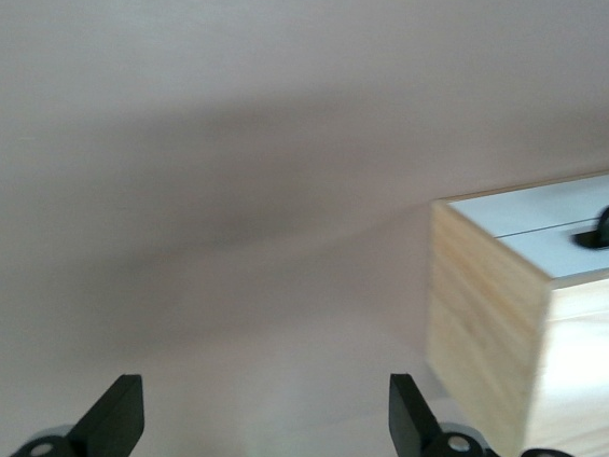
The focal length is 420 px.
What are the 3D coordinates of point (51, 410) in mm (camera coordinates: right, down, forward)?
(-327, 234, 527)

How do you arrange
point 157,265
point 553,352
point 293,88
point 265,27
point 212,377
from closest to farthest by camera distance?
point 553,352 < point 265,27 < point 293,88 < point 157,265 < point 212,377

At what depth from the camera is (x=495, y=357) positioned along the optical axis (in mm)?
432

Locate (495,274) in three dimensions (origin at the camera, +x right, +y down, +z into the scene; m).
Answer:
(0.186, 0.045, 0.410)

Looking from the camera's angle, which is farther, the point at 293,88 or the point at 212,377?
the point at 212,377

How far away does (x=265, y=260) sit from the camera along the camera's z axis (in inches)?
19.71

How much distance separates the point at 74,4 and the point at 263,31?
16.8cm

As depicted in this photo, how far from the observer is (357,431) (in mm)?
657

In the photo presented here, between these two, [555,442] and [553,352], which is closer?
[553,352]

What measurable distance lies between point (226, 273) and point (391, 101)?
0.887 feet

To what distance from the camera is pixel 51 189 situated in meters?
0.418

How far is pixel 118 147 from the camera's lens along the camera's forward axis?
0.414 metres

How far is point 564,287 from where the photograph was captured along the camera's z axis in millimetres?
332

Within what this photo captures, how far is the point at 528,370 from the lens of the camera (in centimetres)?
37.9

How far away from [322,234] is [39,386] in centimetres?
40.0

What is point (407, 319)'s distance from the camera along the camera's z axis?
1.912 feet

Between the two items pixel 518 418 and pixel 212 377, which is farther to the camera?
pixel 212 377

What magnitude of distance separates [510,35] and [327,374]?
478 mm

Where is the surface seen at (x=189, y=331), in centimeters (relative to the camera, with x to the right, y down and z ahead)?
(-14.5, 12.9, 52.0)

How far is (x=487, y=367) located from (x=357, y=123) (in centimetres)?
29.7

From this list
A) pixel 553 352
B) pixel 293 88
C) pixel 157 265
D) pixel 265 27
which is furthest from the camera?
pixel 157 265

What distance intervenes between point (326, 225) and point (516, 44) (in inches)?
11.26

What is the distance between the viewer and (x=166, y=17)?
377 mm
